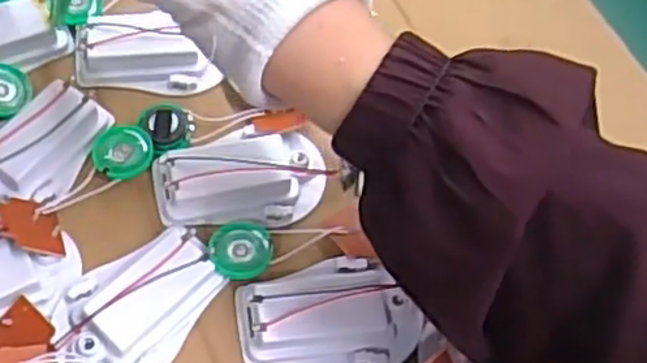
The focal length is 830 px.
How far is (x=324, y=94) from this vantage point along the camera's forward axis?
11.13 inches

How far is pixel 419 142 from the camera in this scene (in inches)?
10.72

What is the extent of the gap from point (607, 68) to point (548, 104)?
0.632 feet

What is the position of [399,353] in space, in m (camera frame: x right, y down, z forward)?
(0.032, 0.074, 0.363)

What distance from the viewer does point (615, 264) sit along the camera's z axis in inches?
10.62

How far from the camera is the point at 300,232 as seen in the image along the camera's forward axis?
1.264ft

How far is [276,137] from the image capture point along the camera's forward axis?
1.277ft

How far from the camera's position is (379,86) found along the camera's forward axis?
27.6 cm

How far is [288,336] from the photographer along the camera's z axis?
1.149 ft

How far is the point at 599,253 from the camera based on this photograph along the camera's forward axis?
271mm

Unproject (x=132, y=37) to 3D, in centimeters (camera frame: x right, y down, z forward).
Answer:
(-9.5, -7.2, 40.4)

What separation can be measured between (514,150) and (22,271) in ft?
0.681

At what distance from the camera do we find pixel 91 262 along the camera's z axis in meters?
0.368

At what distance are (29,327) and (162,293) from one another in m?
0.057

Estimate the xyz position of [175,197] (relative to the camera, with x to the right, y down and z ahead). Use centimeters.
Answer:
(-6.8, 0.7, 37.1)
